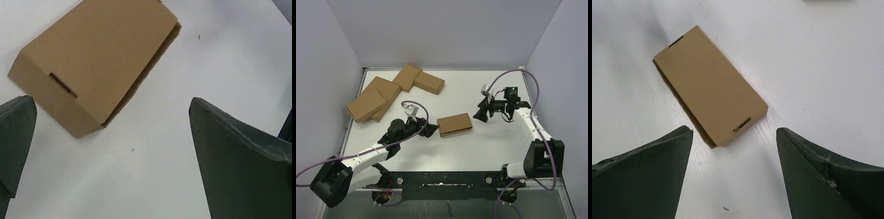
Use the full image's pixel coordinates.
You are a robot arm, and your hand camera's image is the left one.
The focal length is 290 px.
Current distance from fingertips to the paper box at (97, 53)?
Roughly 0.123m

